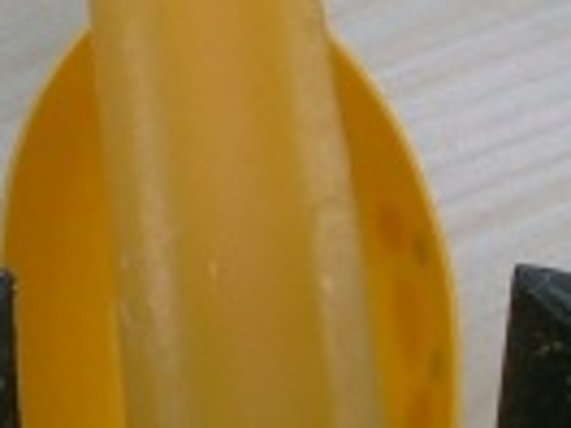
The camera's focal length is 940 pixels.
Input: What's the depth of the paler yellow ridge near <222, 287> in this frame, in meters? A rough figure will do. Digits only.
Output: 0.12
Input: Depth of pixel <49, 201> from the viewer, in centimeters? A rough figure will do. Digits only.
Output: 17
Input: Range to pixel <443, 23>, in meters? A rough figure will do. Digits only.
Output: 0.24
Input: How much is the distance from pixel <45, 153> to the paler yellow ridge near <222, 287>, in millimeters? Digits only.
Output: 68
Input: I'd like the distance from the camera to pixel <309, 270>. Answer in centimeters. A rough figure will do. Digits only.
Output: 12
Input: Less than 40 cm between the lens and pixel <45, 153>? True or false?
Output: true
